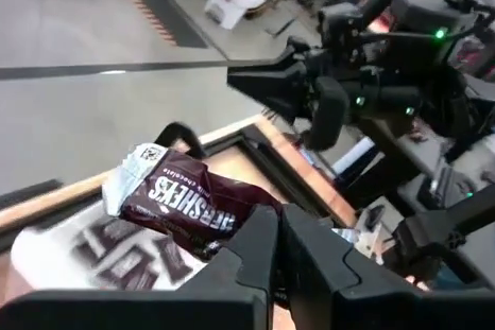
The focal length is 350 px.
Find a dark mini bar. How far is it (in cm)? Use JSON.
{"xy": [178, 196], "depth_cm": 11.1}
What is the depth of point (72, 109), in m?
1.658
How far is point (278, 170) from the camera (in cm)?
67.6
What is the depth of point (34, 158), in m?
1.370
